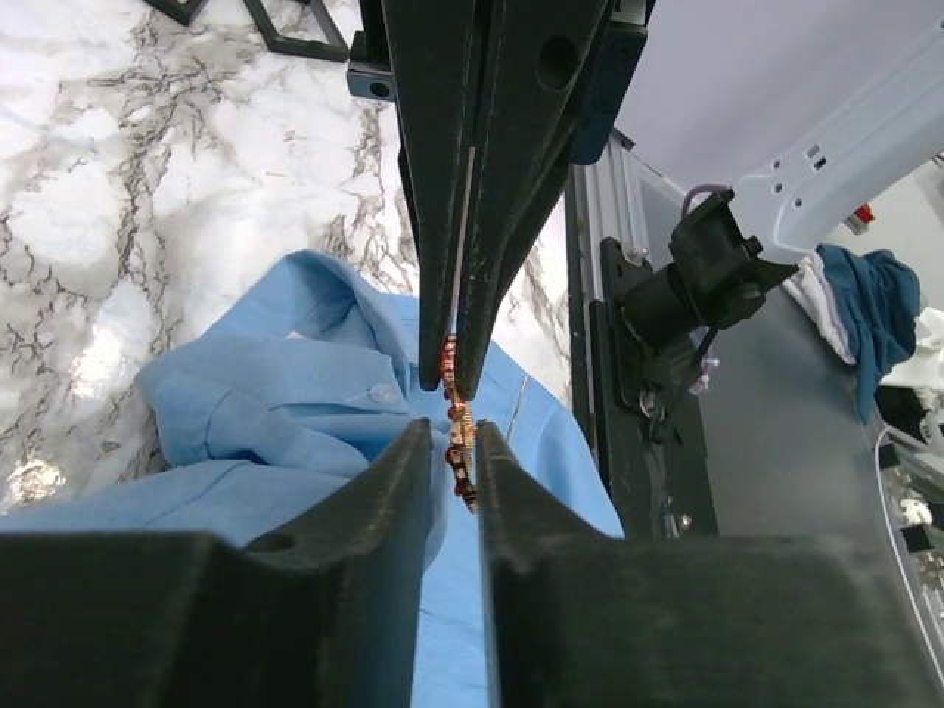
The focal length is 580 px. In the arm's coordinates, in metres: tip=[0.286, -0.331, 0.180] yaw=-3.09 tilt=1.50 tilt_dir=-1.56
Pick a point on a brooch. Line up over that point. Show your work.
Brooch: at (463, 444)
Spot straight below the gripper: (265, 574)
Error right in the picture: about 0.000 m
Error up in the picture: about -0.006 m, after correcting for the viewing angle (in raw pixels, the point is above the landing spot)
Picture right, in the arm's axes = (cos(yaw), sin(yaw)) = (cos(-3.09), sin(-3.09)) = (-0.999, -0.052)
Picture up, in the arm's axes = (-sin(yaw), cos(yaw)) = (0.052, -0.999)
Move = error right * picture right + error up * picture up = 0.000 * (-0.999, -0.052) + (-0.006) * (0.052, -0.999) = (0.000, 0.006) m
New position = tip + move = (0.286, -0.331) + (0.000, 0.006) = (0.286, -0.325) m
Length of the move = sqrt(0.000^2 + 0.006^2) = 0.006 m
Lined up already (within 0.02 m)? 0.006 < 0.02, so yes
